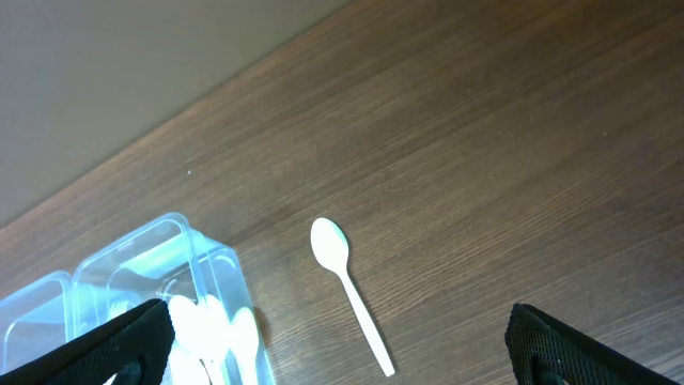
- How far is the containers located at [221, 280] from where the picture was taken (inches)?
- Around 15.3 in.
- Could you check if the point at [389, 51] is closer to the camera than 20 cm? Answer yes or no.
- No.
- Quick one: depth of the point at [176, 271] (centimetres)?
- Around 40.2 cm.
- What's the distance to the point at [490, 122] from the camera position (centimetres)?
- Around 37.1 cm.
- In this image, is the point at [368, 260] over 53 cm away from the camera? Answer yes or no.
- No.
